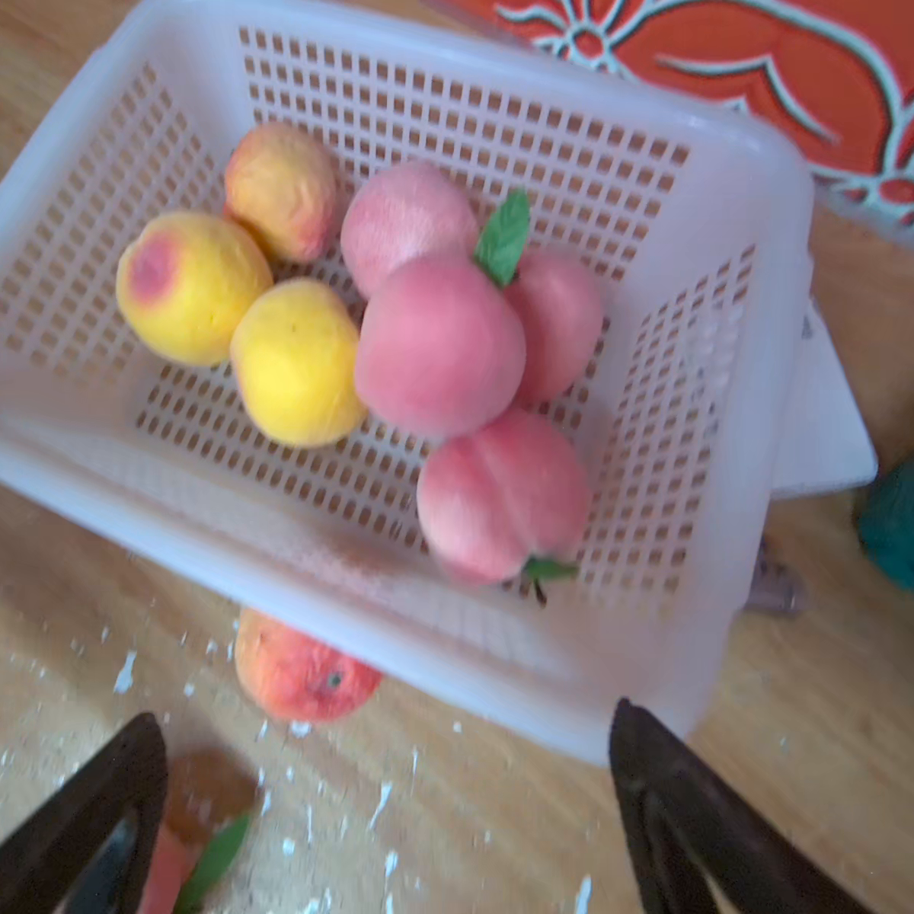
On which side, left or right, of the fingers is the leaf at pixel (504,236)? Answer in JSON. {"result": "right"}
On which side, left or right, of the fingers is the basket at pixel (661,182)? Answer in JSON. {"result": "right"}
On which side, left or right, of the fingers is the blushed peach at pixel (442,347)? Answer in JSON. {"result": "right"}
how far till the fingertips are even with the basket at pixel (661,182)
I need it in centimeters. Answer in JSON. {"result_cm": 22.9}
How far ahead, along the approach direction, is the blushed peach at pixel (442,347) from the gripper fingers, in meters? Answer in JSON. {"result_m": 0.133}
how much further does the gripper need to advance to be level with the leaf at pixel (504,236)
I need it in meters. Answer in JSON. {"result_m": 0.157}
